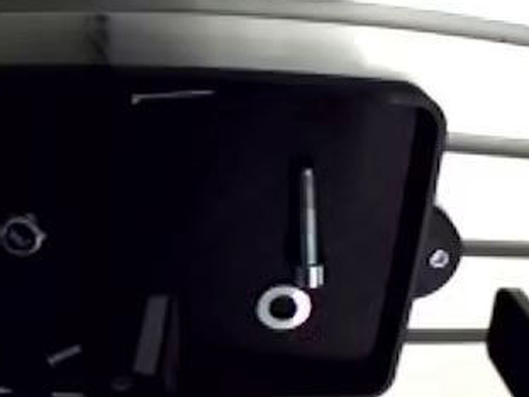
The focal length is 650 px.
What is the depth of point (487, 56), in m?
0.245
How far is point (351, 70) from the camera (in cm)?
24.8
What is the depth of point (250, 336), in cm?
29.9
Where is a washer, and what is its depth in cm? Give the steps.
Position in the image: (278, 292)
Edge pixels: (256, 308), (311, 308)
Size in pixels = 311 − 256 = 55 px
True size ≈ 2.4 cm
Distance from the camera = focal length × true size ÷ size in pixels = 650 × 2.4 ÷ 55 = 28.4 cm
